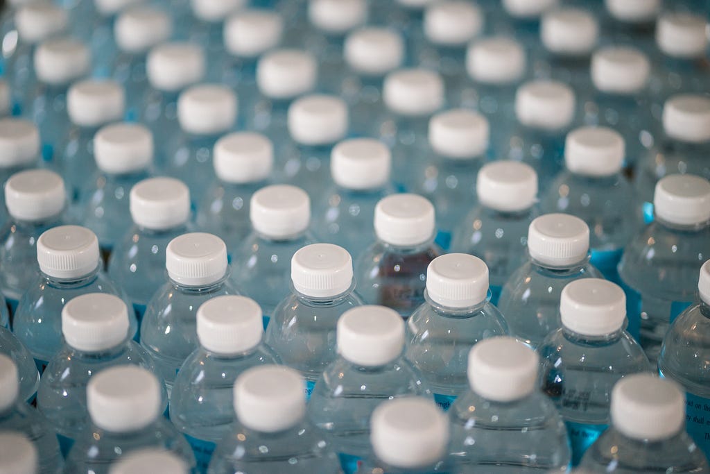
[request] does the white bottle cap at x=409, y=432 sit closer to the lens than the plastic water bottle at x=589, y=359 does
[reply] Yes
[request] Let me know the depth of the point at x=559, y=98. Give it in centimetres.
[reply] 82.1
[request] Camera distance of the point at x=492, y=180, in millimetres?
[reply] 728
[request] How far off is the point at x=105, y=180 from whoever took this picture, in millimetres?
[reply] 808
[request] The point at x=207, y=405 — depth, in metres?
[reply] 0.627
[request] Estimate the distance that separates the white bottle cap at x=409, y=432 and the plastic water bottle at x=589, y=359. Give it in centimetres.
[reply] 12.7
